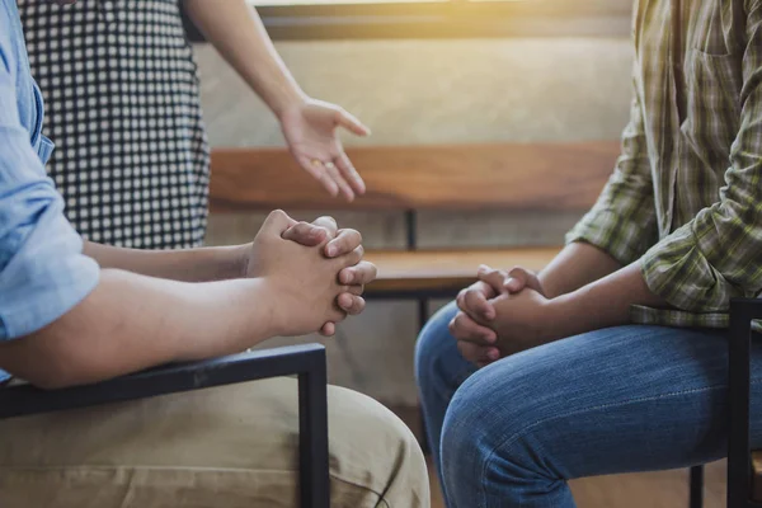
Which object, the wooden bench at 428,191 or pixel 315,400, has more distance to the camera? The wooden bench at 428,191
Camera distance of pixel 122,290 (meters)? About 1.31 meters
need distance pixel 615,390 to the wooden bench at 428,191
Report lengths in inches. About 51 inches
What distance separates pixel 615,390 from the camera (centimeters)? About 154 centimeters
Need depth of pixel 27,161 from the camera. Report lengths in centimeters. About 129 centimeters
